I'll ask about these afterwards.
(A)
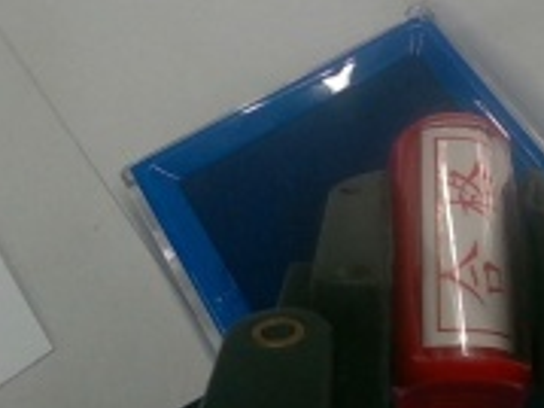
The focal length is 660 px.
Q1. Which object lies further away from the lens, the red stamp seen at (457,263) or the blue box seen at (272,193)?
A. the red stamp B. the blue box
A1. B.

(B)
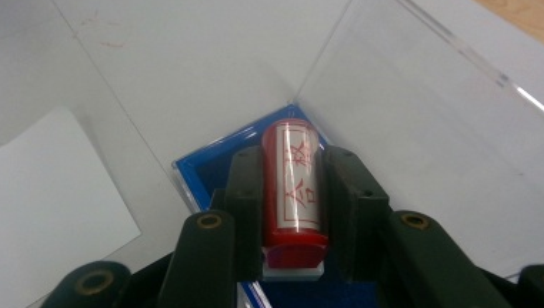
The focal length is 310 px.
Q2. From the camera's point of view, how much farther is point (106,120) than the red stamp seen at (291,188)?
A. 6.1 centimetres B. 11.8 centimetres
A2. B.

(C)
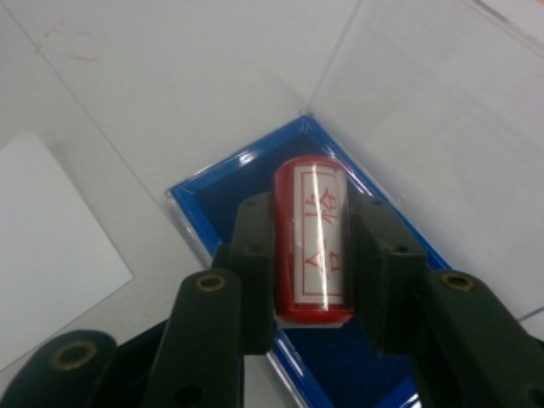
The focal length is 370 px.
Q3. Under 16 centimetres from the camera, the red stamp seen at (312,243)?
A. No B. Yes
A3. B.

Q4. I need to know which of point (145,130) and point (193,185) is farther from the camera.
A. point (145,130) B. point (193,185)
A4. A.

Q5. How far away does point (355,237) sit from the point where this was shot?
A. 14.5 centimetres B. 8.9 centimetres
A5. B.

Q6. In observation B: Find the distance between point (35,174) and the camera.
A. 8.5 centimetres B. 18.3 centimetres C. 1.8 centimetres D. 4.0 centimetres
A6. B.

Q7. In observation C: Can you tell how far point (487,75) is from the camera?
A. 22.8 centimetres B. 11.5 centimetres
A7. A.

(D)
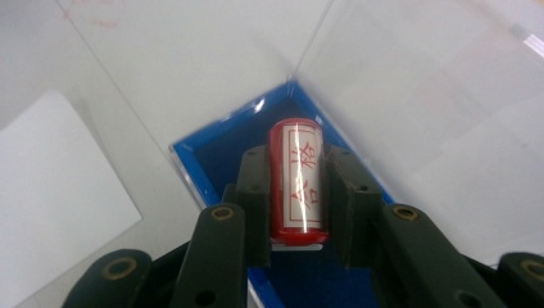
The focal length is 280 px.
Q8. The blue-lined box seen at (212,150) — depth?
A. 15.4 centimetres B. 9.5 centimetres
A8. A.

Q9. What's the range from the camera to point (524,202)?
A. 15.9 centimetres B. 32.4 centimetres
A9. A.

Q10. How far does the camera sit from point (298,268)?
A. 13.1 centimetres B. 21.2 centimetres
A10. A.

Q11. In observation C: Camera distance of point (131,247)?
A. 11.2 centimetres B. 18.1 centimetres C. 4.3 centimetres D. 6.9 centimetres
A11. B.

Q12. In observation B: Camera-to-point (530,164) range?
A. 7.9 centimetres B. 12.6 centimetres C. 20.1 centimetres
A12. C.

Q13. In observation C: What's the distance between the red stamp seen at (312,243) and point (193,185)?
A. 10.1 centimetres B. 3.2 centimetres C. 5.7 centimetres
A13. A.

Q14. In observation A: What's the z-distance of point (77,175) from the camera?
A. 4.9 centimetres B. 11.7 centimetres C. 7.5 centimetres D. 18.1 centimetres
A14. D.

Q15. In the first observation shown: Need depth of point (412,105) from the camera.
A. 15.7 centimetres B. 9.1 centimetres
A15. A.

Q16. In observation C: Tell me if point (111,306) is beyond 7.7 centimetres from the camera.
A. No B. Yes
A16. B.

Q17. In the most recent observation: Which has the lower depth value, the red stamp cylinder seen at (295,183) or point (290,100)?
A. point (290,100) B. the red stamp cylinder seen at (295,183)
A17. B.

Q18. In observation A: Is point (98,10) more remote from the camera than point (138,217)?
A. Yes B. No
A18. A.

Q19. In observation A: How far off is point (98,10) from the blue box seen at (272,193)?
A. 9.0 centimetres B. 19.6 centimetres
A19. A.

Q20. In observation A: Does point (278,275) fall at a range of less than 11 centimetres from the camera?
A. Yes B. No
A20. B.

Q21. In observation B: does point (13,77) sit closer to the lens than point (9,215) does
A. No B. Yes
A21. A.

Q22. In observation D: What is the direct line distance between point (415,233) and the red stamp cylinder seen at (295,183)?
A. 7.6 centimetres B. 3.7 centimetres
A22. B.

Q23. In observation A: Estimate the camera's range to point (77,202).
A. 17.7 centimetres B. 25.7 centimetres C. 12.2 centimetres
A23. A.

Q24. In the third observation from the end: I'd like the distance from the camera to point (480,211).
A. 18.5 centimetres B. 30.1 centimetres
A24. A.

